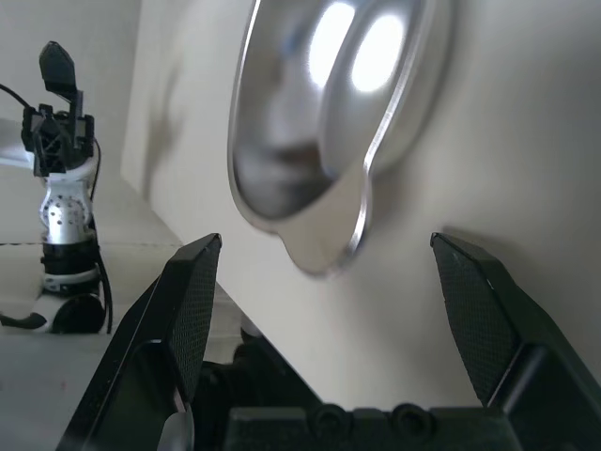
(1) How far apart are the spot at <481, 279> and the spot at <360, 417> in real space, point to point, in centimeters?
Solution: 3.9
(2) between the spot at <470, 262> and the spot at <177, 62> which is further from camera
Solution: spot at <177, 62>
(3) Say how far the spot at <472, 306> is from the spot at <470, 262>. (in centimeters)
Solution: 1.0
(4) Find out if the spot at <481, 279> is farther than 20 centimeters from the camera
Solution: no
(5) How much depth separates the spot at <360, 417> from the spot at <61, 318>, in centimeters?
Solution: 38.2
(6) In the actual world, the spot at <61, 318> is how far from the spot at <177, 62>, in centimeters?
Solution: 33.5
(7) Is the spot at <509, 385> less than 13 centimeters out from the lens?
Solution: yes
(8) How far off is the spot at <472, 306> from whoever took this picture, in centimeters?
Solution: 8.2
